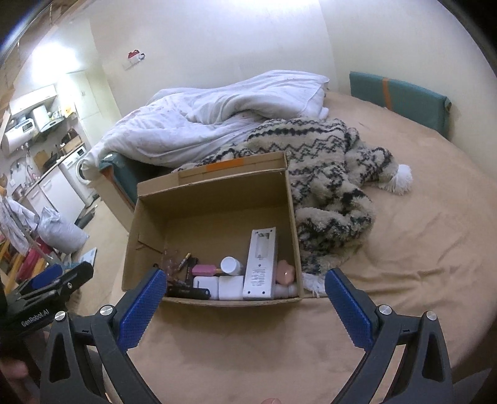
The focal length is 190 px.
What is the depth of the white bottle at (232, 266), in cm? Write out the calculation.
Real span ≈ 3.5 cm
Endpoints: (220, 262), (241, 270)
Span in the image = √((241 - 220)² + (270 - 262)²) = 22 px
Depth = focal length · real span / span in the image = 190 · 3.5 / 22 = 30.2 cm
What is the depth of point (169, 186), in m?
0.451
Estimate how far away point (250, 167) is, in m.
0.452
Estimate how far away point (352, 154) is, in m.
0.406
